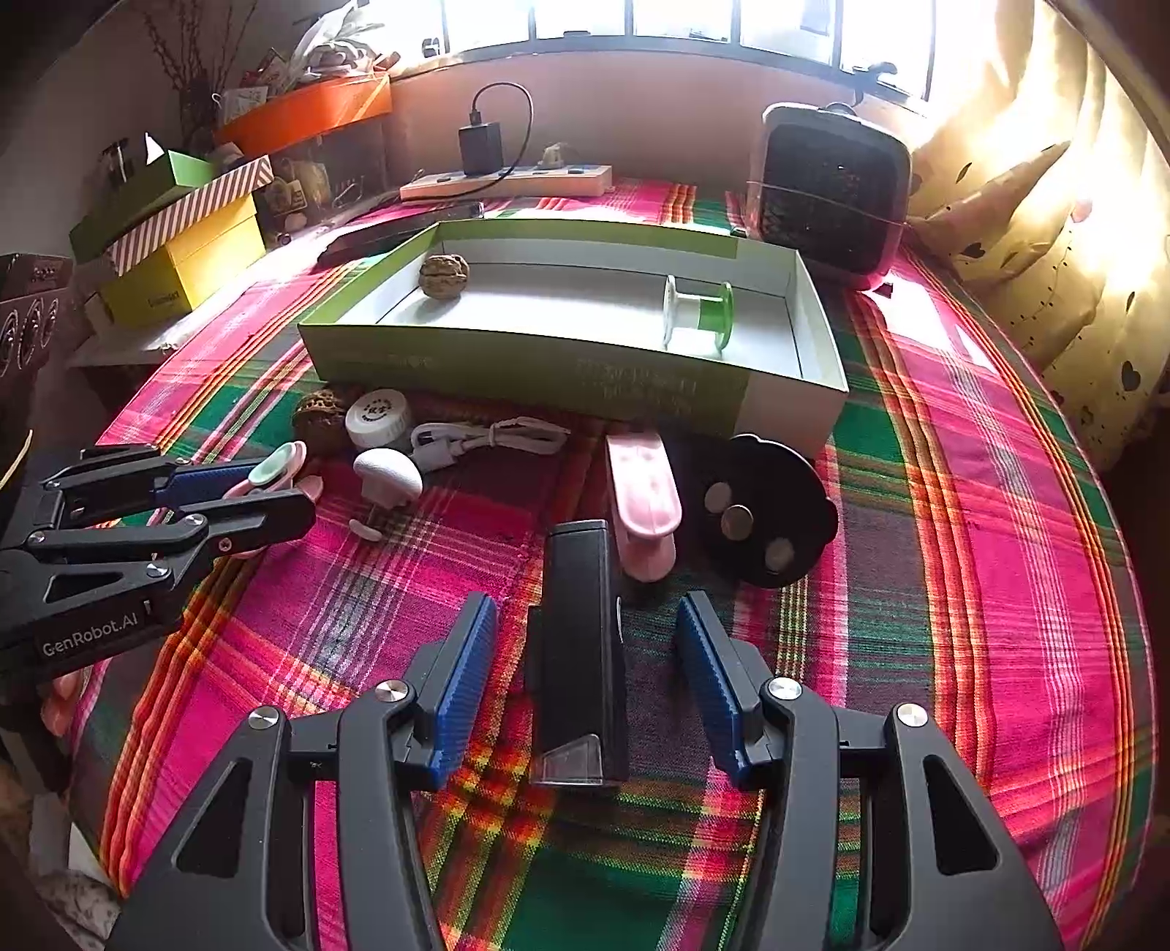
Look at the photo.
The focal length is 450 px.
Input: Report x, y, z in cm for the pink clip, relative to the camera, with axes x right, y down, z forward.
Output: [1.8, 0.2, 12.6]
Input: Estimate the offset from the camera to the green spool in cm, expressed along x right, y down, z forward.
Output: [5.3, -8.2, 18.9]
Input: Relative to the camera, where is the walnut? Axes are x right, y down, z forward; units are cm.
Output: [-8.0, -12.7, 23.4]
